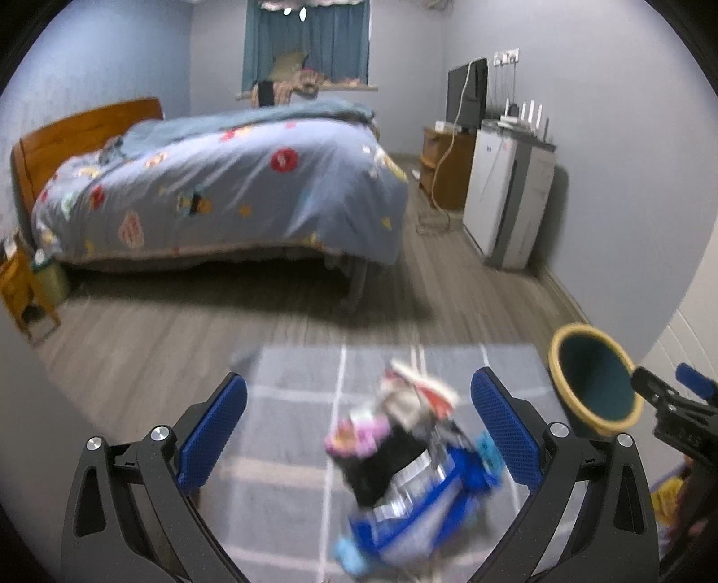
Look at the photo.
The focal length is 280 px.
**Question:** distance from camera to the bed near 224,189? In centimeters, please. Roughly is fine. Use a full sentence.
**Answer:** The bed near 224,189 is at a depth of 69 centimeters.

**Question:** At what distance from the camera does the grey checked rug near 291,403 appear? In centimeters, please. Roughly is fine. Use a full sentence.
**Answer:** The camera sees the grey checked rug near 291,403 at a depth of 37 centimeters.

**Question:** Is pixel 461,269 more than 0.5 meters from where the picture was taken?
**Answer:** Yes.

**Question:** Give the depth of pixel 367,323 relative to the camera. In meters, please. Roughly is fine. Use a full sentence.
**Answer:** Measured from the camera, pixel 367,323 is 0.83 meters away.

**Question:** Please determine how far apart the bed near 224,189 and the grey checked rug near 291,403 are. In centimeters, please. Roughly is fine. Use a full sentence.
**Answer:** The bed near 224,189 and the grey checked rug near 291,403 are 64 centimeters apart.

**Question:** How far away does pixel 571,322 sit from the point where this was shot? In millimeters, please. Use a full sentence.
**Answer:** Along the camera's viewing axis, pixel 571,322 is 826 millimeters out.

